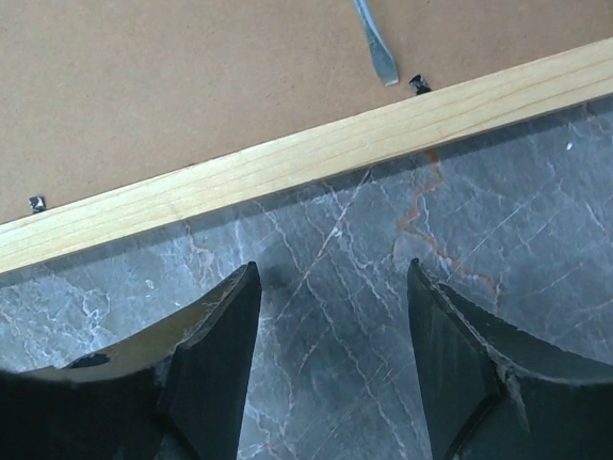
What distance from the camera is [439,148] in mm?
147

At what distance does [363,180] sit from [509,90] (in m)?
0.052

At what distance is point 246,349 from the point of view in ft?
0.420

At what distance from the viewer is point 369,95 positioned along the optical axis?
0.141 metres

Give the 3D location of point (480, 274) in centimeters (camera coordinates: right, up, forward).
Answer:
(5.7, -1.5, 14.9)

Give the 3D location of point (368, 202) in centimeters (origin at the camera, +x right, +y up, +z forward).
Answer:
(2.1, 0.9, 15.2)

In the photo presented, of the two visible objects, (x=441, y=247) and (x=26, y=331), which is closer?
(x=441, y=247)

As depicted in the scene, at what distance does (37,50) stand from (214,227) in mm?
82

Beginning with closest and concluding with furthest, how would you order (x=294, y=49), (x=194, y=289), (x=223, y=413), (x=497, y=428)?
1. (x=497, y=428)
2. (x=223, y=413)
3. (x=294, y=49)
4. (x=194, y=289)

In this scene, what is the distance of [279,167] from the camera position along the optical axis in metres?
0.141

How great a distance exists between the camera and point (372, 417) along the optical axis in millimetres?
159

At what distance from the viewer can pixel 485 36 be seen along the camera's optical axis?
0.134 m

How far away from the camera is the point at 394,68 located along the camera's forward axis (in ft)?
0.457

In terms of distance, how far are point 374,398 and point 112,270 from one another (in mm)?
103

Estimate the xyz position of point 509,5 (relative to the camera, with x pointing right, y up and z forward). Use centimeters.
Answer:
(6.1, 6.7, 13.3)

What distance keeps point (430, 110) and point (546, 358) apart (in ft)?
0.270

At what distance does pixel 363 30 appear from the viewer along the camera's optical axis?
140 mm

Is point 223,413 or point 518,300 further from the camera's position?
point 518,300

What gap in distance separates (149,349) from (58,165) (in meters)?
0.104

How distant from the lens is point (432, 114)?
133 millimetres

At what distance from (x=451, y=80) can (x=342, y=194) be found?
49 millimetres

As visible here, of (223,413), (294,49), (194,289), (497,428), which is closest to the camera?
(497,428)

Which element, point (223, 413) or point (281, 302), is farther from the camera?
point (281, 302)
